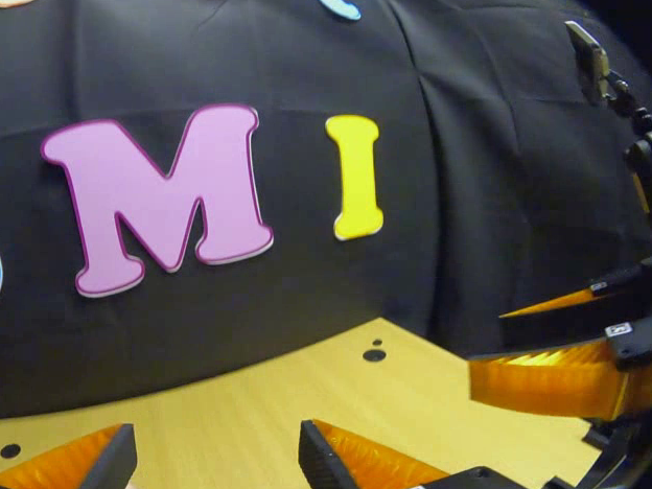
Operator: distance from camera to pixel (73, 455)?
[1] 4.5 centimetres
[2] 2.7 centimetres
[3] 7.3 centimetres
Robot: [3] 7.3 centimetres
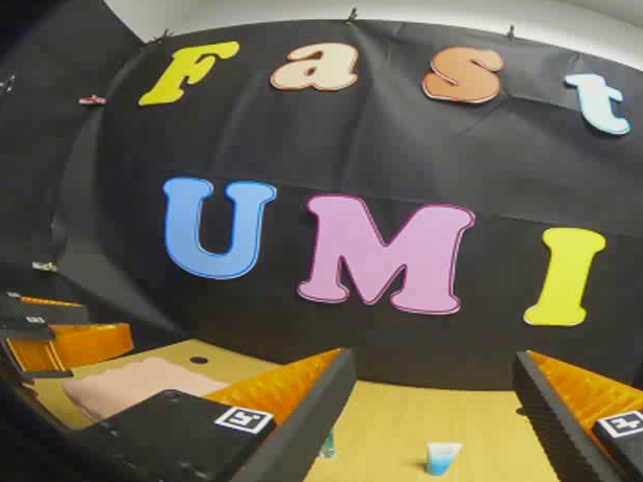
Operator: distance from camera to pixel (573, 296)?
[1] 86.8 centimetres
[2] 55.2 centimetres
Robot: [2] 55.2 centimetres
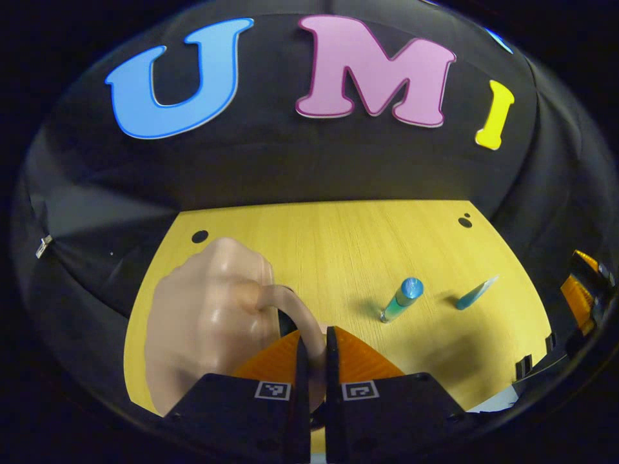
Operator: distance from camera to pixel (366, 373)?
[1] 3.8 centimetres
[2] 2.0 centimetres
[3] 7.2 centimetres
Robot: [3] 7.2 centimetres
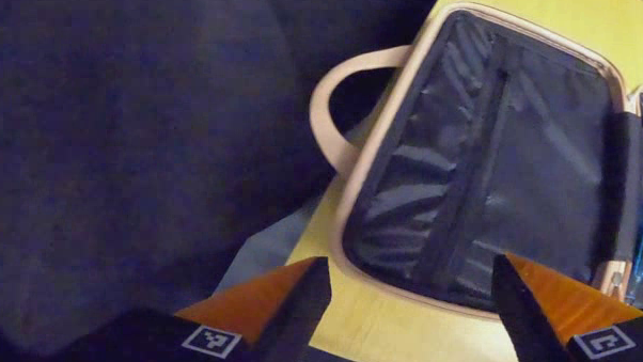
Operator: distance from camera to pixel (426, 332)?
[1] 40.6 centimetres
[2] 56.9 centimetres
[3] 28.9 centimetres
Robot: [3] 28.9 centimetres
